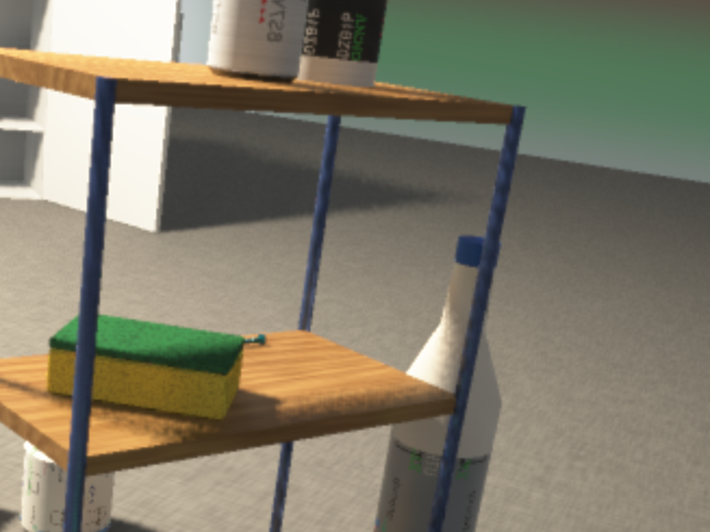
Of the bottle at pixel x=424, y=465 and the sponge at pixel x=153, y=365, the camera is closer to the sponge.
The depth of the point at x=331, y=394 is 0.745 metres.
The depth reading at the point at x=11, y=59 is 0.604 metres.
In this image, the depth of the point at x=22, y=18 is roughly 2.565 metres.
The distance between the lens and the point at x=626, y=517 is 1.162 metres.
